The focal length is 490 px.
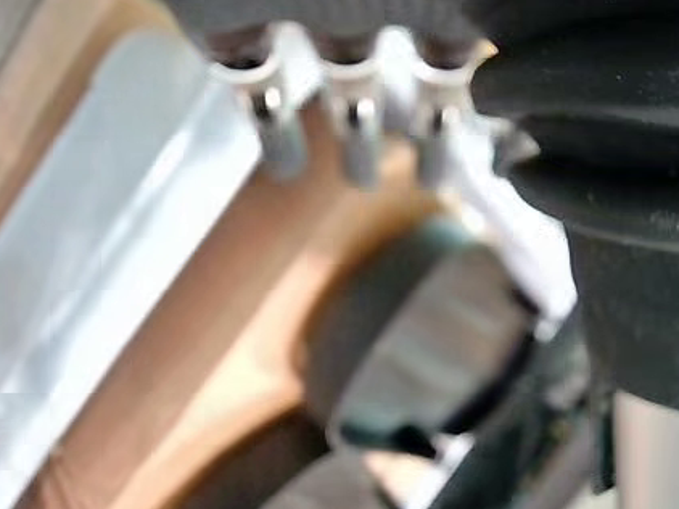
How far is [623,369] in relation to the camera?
0.074m

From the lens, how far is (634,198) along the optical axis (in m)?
0.058

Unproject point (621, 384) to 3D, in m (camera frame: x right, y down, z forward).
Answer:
(0.046, 0.021, 0.076)

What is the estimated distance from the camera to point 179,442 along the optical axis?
0.798 ft

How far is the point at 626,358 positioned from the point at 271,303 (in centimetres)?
18.5

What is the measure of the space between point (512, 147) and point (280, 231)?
0.154 metres

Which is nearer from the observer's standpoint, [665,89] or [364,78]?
[665,89]

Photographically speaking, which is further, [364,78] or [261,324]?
[261,324]

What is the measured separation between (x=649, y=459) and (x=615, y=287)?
0.108ft

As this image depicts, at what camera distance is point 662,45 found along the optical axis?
0.162 ft

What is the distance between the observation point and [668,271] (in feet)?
0.209

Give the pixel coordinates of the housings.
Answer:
[422,347]

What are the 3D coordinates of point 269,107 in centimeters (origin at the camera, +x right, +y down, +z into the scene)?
(-2.0, -4.1, 14.2)

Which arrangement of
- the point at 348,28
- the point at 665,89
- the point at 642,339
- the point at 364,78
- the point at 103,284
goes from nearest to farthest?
1. the point at 665,89
2. the point at 642,339
3. the point at 348,28
4. the point at 364,78
5. the point at 103,284

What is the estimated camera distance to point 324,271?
0.790ft

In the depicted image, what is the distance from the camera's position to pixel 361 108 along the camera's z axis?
0.468 feet

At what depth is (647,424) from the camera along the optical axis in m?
0.076
